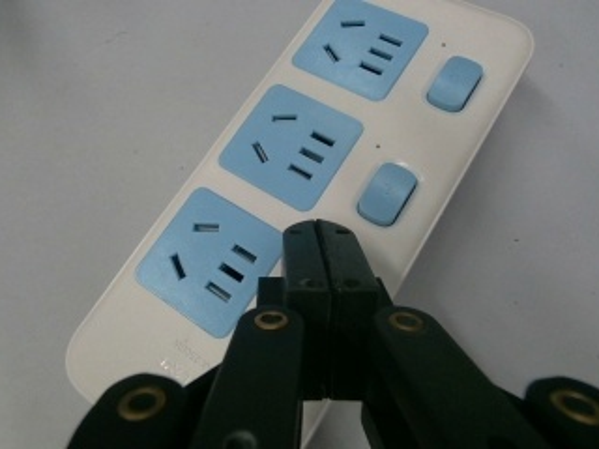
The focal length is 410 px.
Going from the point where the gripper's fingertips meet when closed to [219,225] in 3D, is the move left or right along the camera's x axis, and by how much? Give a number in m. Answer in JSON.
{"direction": "left", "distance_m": 0.025}

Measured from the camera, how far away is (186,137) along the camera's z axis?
164mm

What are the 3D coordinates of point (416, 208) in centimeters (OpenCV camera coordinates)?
(3.2, -0.4, 11.5)

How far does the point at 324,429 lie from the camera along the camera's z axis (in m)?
0.125

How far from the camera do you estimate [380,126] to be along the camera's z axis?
124mm

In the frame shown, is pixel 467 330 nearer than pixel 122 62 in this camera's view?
Yes

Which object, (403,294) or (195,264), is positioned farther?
(403,294)

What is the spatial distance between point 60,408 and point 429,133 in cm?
15.0

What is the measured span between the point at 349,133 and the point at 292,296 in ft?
0.218

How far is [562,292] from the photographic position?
13.2 centimetres

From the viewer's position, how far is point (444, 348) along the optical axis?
0.206 feet

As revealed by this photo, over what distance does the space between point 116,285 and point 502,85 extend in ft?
0.421

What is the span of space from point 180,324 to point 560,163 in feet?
0.448

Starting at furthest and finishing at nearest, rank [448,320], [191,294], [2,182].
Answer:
[2,182]
[448,320]
[191,294]

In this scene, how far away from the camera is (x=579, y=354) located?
0.126 metres

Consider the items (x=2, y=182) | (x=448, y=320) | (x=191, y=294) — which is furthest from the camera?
(x=2, y=182)

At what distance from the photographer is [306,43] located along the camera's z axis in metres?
0.136

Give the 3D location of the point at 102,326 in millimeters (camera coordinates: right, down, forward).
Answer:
(-56, 29, 111)

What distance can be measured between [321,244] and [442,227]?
2.75 inches

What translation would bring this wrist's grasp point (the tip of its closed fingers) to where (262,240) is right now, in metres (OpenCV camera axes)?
(-0.012, -0.002, 0.002)

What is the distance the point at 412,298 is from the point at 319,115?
6.6 cm

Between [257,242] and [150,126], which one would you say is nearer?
[257,242]

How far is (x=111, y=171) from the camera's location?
0.533 ft

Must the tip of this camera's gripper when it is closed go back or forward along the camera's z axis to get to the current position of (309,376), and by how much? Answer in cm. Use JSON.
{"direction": "back", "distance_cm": 3.7}

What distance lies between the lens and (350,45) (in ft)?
0.441

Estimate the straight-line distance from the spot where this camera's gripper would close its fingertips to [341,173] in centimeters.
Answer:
2.5

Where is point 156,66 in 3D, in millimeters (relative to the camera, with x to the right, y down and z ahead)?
(-64, -71, 178)
